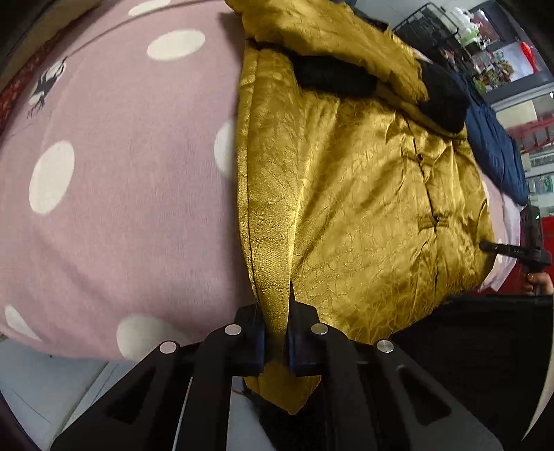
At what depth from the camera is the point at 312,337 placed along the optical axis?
0.076 meters

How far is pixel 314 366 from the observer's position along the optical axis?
66 mm

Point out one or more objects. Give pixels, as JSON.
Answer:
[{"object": "shiny gold quilted jacket", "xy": [363, 194]}]

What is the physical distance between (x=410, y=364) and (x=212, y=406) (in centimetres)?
6.9

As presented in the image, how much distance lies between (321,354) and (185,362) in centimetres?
5.1

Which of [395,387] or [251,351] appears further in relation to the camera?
[251,351]

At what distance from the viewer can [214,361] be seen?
0.201 ft

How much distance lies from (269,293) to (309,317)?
0.021 meters

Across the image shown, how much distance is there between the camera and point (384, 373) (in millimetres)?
55

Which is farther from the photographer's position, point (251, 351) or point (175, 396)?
point (251, 351)

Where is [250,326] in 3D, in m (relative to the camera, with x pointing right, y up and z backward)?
(-0.011, -0.039, -0.082)

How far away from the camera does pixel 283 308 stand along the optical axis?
9.3 cm

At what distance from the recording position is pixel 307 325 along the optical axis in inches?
3.27

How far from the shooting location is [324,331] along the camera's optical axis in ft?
0.252

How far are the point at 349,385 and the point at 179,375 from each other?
5.9 centimetres

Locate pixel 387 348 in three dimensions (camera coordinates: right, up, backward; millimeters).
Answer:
(42, -44, -65)

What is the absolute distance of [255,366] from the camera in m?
0.067
